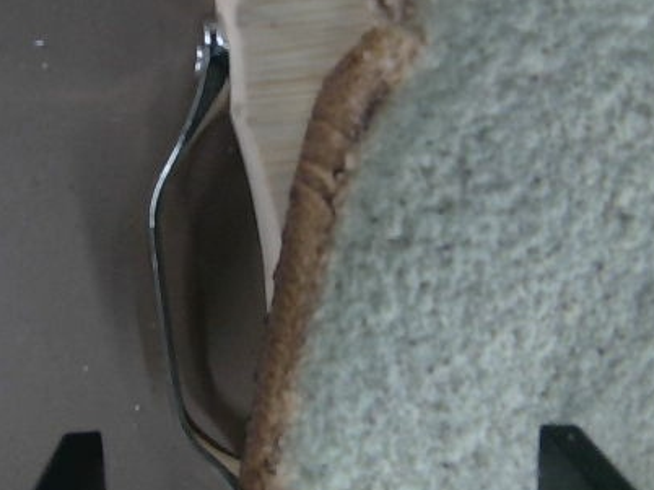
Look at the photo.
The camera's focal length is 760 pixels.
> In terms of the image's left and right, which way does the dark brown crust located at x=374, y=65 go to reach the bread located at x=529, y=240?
right
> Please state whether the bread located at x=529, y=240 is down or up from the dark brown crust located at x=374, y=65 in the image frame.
down
